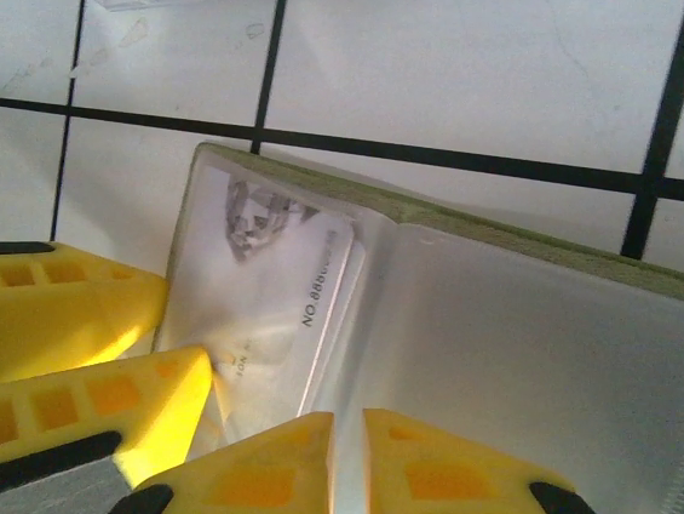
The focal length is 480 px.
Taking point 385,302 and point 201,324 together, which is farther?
point 201,324

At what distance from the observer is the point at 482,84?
108 mm

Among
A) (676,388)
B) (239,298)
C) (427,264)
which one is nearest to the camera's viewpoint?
(676,388)

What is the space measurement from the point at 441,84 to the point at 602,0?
1.39 inches

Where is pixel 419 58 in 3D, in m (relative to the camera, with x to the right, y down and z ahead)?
(0.019, -0.048, 0.116)

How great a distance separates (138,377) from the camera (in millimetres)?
114

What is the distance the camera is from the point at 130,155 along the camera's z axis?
0.169m

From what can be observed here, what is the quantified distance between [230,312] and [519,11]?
0.331ft

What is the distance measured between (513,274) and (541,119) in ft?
0.111

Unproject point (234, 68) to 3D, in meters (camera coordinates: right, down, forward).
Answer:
(-0.033, -0.057, 0.145)

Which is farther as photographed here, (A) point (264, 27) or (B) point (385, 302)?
(A) point (264, 27)

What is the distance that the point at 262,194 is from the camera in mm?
127

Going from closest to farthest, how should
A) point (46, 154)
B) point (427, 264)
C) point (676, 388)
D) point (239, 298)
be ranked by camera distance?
point (676, 388) < point (427, 264) < point (239, 298) < point (46, 154)

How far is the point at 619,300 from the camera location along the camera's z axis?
0.294 feet

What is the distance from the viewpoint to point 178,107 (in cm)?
15.7

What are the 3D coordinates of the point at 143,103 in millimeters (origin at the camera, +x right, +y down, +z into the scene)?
(-69, -53, 166)

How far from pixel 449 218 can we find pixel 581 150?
30 millimetres

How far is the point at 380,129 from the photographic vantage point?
0.397 feet

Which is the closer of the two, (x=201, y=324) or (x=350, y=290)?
(x=350, y=290)

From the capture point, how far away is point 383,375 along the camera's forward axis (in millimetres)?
114

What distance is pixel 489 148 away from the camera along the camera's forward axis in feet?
0.353

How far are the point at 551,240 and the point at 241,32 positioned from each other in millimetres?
107
